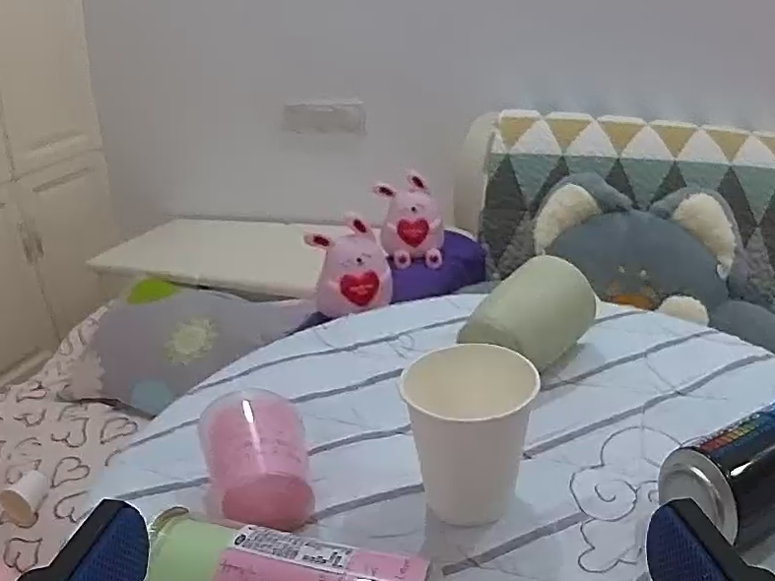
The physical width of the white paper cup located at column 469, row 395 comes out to 59 mm.
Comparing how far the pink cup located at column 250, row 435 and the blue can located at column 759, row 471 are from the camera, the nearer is the blue can.
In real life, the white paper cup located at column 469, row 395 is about 100 mm long.
